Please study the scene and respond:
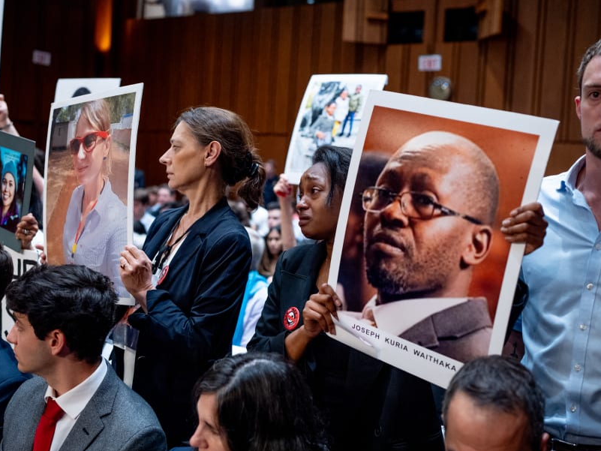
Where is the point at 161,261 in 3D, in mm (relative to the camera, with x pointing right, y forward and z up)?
(-415, 2331, -108)

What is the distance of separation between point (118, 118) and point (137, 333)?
0.63 metres

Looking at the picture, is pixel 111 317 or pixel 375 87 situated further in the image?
pixel 375 87

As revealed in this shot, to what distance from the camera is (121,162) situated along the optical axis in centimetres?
225

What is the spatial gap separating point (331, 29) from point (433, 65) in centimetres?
143

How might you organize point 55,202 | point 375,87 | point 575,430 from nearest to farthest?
point 575,430 → point 55,202 → point 375,87

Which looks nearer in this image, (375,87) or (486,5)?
(375,87)

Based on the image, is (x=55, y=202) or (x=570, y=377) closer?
(x=570, y=377)

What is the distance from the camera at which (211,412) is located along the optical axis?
1627 mm

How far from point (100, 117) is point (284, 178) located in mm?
1305

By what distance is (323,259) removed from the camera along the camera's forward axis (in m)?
2.06

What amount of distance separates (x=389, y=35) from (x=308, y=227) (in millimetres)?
7123

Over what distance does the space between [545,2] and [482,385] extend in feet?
24.0

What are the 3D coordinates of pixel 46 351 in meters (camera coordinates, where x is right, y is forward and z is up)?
(-0.67, 2.06, -0.33)

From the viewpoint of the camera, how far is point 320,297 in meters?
1.71

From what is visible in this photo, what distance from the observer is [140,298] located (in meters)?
2.13

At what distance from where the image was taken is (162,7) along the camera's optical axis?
10.7 metres

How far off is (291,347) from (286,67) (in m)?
8.10

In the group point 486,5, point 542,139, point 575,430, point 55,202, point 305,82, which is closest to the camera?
point 542,139

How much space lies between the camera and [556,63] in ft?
25.9

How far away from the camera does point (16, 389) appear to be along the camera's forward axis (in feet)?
7.64

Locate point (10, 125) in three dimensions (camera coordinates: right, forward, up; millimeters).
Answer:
(-1285, 3448, 442)

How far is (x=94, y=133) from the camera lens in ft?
7.79
